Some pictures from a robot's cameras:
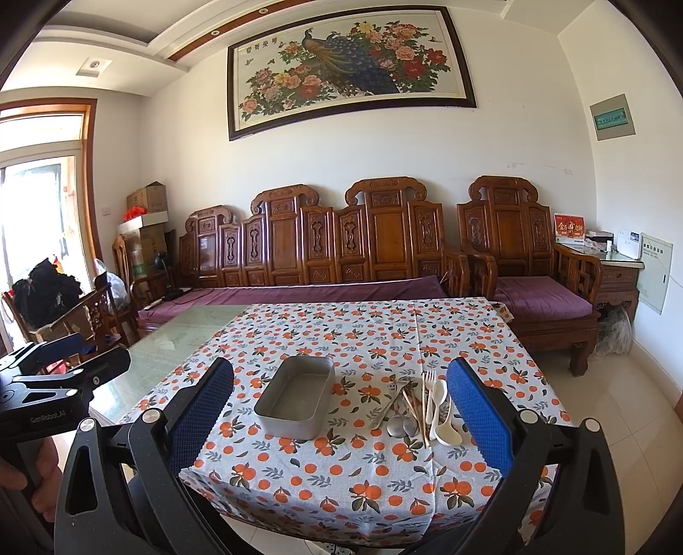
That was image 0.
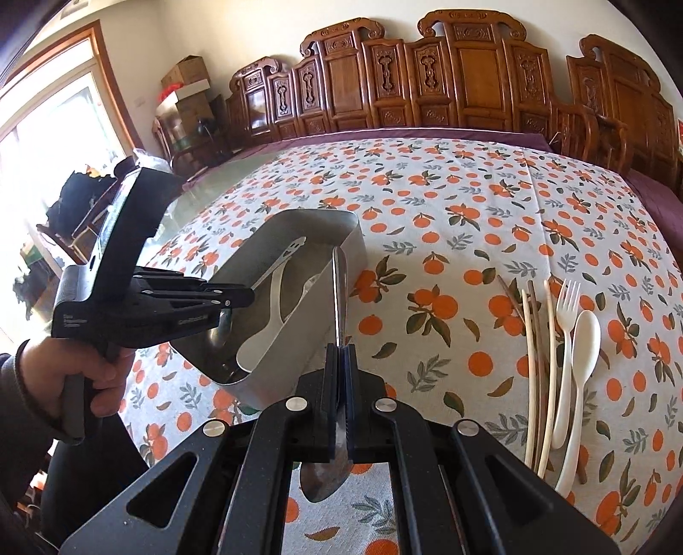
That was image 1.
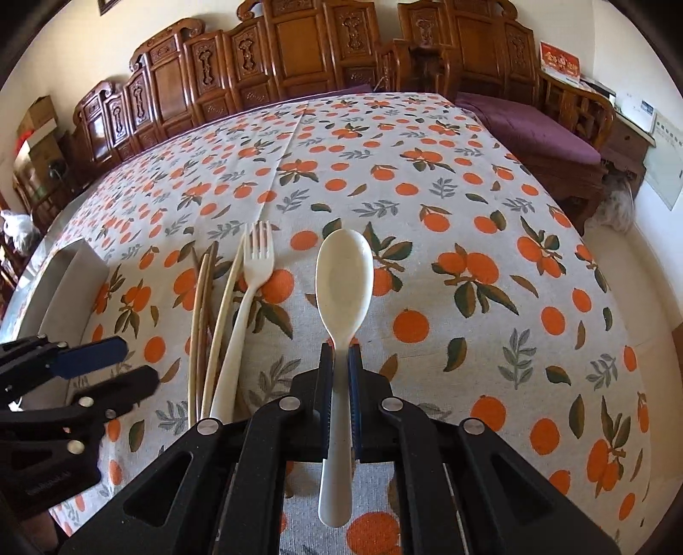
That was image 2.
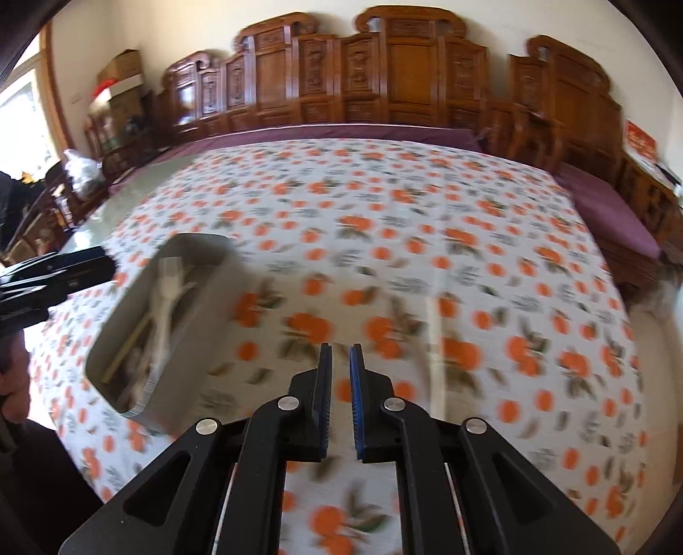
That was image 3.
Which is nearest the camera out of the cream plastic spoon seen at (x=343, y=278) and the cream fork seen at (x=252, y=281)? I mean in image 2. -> the cream plastic spoon
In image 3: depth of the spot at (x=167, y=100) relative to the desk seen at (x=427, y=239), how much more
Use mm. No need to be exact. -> 893 millimetres
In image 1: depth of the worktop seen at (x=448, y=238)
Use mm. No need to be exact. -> 283 millimetres
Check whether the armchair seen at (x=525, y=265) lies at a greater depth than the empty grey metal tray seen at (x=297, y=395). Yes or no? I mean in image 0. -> yes
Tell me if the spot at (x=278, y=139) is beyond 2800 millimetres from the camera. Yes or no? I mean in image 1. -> no
